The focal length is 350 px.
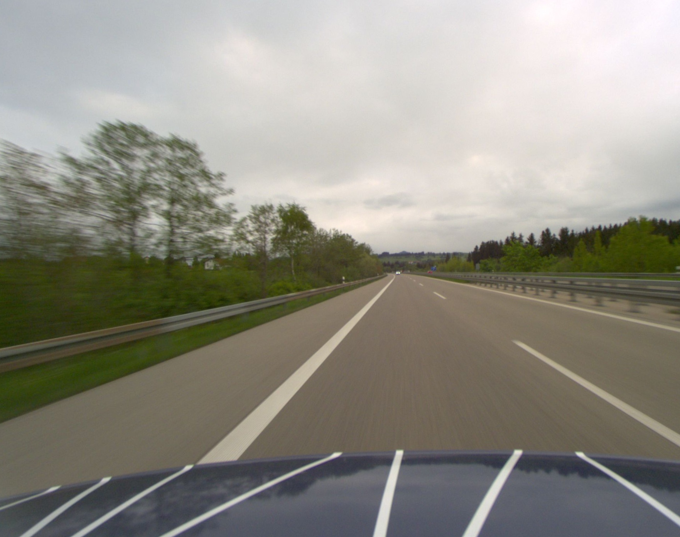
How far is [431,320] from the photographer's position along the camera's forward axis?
11.0m

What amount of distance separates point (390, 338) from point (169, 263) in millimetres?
17127

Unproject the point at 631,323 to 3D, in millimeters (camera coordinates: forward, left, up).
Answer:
(8082, -7728, -1456)

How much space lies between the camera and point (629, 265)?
4073cm

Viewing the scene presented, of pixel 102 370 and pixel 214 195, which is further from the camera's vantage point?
pixel 214 195

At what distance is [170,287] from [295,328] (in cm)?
967

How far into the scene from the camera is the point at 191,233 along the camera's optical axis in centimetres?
2173

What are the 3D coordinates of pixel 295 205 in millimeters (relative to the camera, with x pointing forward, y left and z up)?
(43571, 4853, 7483)

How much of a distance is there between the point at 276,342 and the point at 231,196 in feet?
50.9

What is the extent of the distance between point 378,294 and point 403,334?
16183 mm

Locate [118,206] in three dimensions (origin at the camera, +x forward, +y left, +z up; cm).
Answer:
(1727, 936, 264)

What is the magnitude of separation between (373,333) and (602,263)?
4392 cm

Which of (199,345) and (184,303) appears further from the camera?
(184,303)

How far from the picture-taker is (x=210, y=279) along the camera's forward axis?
21693mm

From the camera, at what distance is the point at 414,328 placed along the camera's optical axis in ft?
32.3

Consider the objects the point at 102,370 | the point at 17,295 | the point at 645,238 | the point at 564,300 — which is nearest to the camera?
the point at 102,370

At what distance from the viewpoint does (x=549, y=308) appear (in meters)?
11.8

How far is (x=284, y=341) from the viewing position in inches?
364

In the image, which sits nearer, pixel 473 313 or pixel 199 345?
pixel 199 345

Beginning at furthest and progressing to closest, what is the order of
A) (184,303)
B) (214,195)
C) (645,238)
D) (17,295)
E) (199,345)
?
1. (645,238)
2. (214,195)
3. (184,303)
4. (17,295)
5. (199,345)

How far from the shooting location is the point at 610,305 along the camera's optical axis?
12677mm

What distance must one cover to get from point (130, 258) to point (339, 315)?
13255 mm

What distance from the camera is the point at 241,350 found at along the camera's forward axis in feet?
27.6
